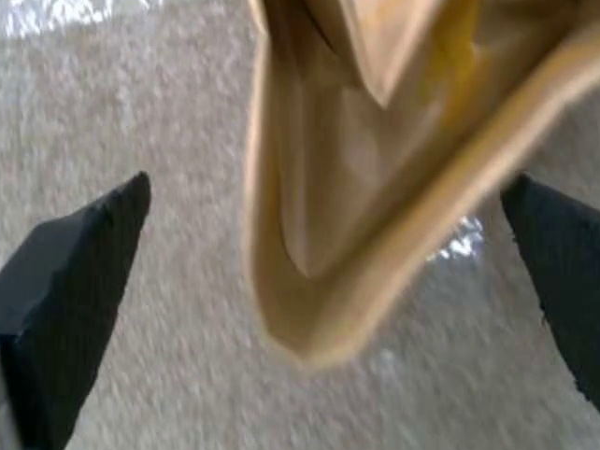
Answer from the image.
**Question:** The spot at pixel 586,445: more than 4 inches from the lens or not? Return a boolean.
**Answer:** true

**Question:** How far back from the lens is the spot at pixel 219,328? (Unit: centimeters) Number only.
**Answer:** 19.1

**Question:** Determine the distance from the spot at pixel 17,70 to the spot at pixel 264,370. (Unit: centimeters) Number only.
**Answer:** 16.5

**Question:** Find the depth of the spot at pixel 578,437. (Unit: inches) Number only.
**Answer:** 6.5

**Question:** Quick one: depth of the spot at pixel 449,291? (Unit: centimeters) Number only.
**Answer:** 17.7

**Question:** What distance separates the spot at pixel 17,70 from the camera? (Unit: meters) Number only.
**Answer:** 0.219

